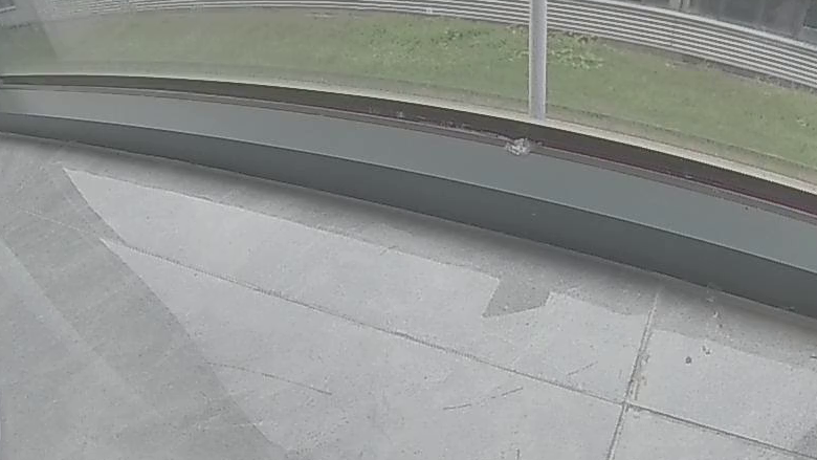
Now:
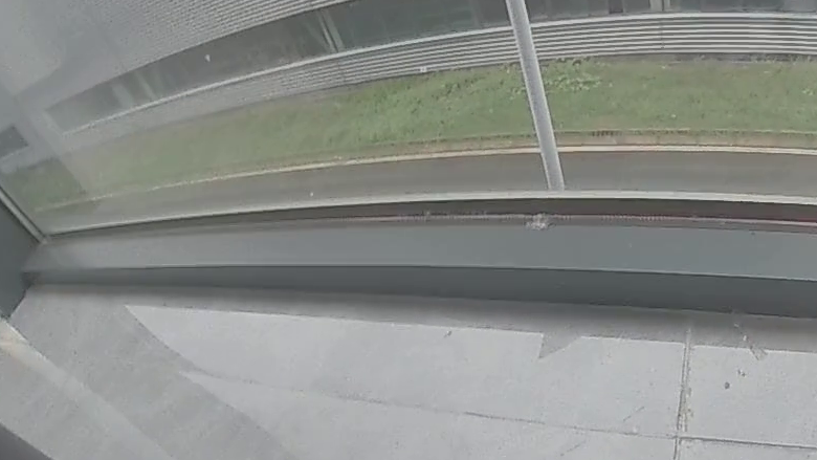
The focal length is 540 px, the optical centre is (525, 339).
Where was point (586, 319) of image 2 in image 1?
[548, 260]
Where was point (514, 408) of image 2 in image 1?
[451, 338]
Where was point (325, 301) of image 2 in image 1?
[270, 189]
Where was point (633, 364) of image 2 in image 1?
[590, 317]
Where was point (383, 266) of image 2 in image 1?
[341, 160]
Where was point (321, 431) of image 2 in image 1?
[232, 324]
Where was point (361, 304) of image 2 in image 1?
[308, 199]
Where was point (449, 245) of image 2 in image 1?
[417, 151]
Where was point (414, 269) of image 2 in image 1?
[373, 169]
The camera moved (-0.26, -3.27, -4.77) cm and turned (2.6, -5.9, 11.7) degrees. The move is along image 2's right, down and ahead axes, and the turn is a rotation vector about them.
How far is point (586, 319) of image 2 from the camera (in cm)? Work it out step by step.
In image 1: (548, 260)
Lens distortion: small
With the camera's turn undone = (548, 260) rotated by (-2.6, 5.9, -11.7) degrees = (589, 275)
Parallax in y = 275 - 319 = -44 px
Pixels from centre = 275 - 339 = -64 px
Depth = (focal length · move down - pixels from centre · move ahead) / parallax = (540 · (-3.27) - (-64) · (-4.77)) / (-44) = (-1765.8 - 305.28) / (-44) = -2071.08 / (-44) = 47.1 cm
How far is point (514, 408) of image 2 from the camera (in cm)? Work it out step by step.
In image 1: (451, 338)
Lens distortion: small
With the camera's turn undone = (451, 338) rotated by (-2.6, 5.9, -11.7) degrees = (510, 372)
Parallax in y = 372 - 408 = -36 px
Pixels from centre = 372 - 339 = 33 px
Depth = (focal length · move down - pixels from centre · move ahead) / parallax = (540 · (-3.27) - 33 · (-4.77)) / (-36) = (-1765.8 - (-157.41)) / (-36) = -1608.39 / (-36) = 44.7 cm
